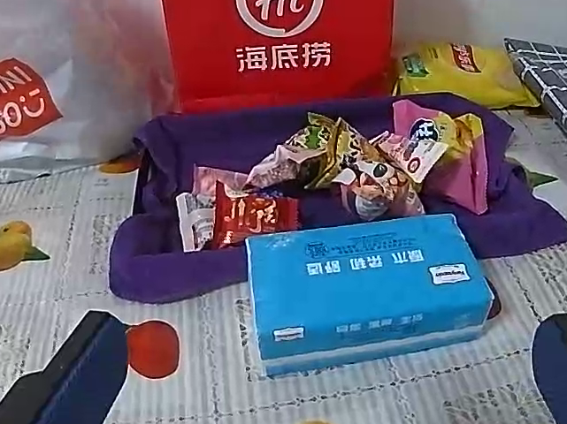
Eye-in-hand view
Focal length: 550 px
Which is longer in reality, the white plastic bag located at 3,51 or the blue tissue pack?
The white plastic bag.

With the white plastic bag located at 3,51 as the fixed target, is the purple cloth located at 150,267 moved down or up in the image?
Up.

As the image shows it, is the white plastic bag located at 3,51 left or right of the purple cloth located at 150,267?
Left.

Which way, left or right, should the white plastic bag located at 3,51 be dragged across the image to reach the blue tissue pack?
Right.

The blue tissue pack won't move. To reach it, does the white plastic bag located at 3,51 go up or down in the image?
Down.

